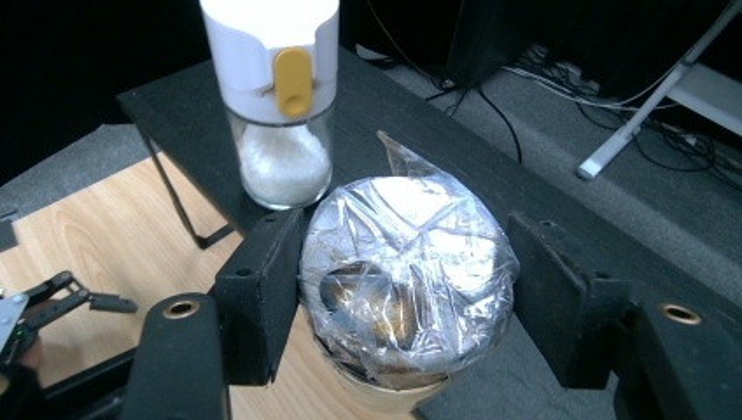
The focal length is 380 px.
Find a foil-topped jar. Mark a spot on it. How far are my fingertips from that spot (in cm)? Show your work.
Where the fingertips would meet: pixel (400, 239), depth ≈ 11.2 cm
Foil-topped jar: pixel (406, 282), depth ≈ 7.9 cm
Forward = object depth - fingertip depth = 7.9 - 11.2 = -3.3 cm
Right of the fingertips ≈ -0.1 cm
Down from the fingertips ≈ 0.7 cm
Straight-line distance = √(forward² + right² + down²) = √((-3.3)² + (-0.1)² + 0.7²) = 3.4 cm
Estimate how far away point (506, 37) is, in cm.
165.9
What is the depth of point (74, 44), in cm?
96.4
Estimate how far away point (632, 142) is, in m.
1.64
